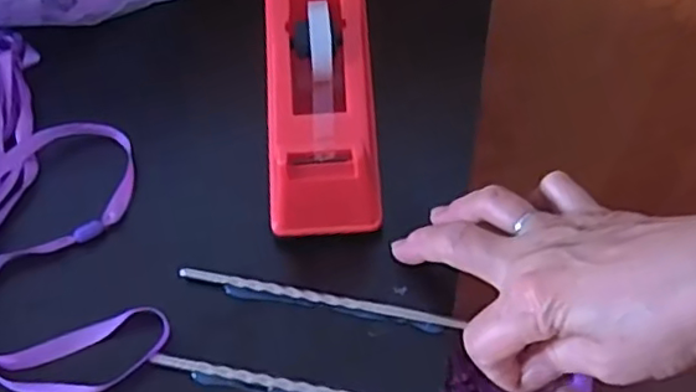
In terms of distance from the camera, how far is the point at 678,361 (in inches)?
11.24

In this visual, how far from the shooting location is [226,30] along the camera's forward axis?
541 mm

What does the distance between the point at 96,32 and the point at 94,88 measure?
0.040 m

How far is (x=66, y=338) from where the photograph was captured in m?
0.371

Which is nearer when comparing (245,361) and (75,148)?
(245,361)

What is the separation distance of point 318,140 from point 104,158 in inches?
7.10

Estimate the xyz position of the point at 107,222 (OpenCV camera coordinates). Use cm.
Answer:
(-13.6, 1.5, 40.8)

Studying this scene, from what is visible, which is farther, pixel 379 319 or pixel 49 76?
pixel 49 76

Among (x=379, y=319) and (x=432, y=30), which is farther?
(x=432, y=30)

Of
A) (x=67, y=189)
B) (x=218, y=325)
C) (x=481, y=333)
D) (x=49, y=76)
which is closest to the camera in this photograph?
(x=481, y=333)

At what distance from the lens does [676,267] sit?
0.277 meters

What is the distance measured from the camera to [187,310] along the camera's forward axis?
0.379 metres

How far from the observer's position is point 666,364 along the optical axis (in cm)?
28.5

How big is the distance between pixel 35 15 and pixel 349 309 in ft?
0.977

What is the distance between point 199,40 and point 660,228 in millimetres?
361

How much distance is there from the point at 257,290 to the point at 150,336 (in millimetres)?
59

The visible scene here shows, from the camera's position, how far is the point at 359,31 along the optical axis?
404 millimetres

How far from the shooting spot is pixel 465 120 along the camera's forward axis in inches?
18.07

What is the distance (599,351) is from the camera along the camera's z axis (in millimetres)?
296

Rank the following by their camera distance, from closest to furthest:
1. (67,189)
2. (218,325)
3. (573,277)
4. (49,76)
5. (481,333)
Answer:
(573,277)
(481,333)
(218,325)
(67,189)
(49,76)

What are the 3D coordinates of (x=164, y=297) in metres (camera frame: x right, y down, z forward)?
(-0.097, 0.053, 0.383)

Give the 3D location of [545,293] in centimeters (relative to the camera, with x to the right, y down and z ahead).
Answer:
(8.1, 4.0, 30.2)

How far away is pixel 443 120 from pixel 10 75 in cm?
28.2
